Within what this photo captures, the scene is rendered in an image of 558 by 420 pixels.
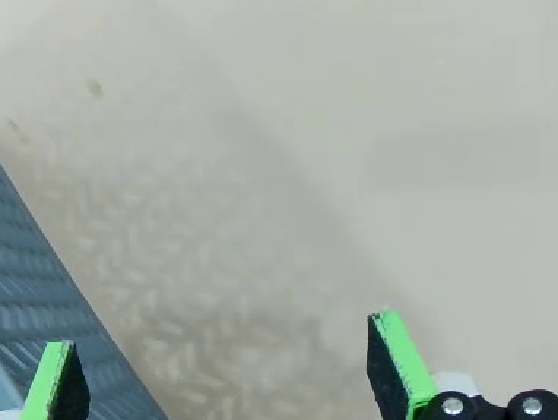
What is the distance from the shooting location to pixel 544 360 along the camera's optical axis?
0.262 meters

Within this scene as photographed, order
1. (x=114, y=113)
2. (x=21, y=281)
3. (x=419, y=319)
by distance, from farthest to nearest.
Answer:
(x=114, y=113) > (x=419, y=319) > (x=21, y=281)

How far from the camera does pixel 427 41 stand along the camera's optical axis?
0.290 metres

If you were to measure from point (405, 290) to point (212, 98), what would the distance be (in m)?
0.150

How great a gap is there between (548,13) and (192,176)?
24.2cm

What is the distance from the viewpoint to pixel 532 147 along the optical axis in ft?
0.911

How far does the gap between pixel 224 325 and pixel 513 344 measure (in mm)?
158

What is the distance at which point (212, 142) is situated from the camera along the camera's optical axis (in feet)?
0.950

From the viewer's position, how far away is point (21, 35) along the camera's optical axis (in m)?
0.308

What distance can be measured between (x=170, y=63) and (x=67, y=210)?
0.345 ft

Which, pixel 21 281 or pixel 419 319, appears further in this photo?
pixel 419 319

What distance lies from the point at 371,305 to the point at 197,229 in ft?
0.333

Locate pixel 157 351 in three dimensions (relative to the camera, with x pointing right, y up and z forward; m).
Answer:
(-0.065, -0.078, 0.276)

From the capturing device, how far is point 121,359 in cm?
27.3

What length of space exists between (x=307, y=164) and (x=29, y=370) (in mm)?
176

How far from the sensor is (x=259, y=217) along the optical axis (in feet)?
0.927

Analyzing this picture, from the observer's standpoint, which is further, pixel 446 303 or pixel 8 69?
pixel 8 69

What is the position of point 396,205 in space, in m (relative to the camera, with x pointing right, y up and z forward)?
(0.063, 0.002, 0.279)

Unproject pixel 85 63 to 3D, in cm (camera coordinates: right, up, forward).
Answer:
(-11.9, 9.0, 30.2)

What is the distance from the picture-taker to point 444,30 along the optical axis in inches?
11.41

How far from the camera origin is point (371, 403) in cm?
26.6

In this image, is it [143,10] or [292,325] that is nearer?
[292,325]

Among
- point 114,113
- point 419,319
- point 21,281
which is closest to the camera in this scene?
point 21,281
